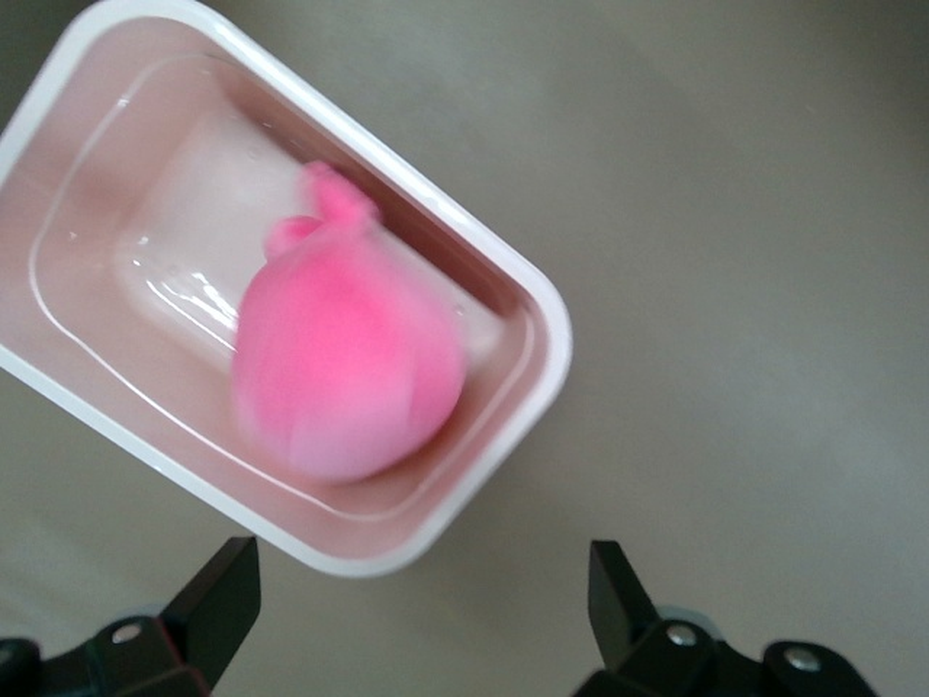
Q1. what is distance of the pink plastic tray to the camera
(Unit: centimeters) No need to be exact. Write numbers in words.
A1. forty-three centimetres

